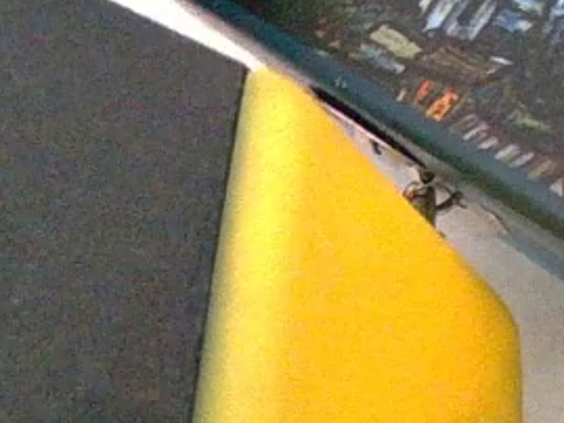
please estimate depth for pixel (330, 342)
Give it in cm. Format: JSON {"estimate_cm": 5.7}
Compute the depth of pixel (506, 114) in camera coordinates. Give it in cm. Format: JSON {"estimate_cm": 7.6}
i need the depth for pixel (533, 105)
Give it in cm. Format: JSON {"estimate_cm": 7.4}
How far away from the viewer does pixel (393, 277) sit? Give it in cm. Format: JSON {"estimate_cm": 6.5}
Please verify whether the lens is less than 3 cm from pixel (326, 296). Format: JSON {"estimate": false}
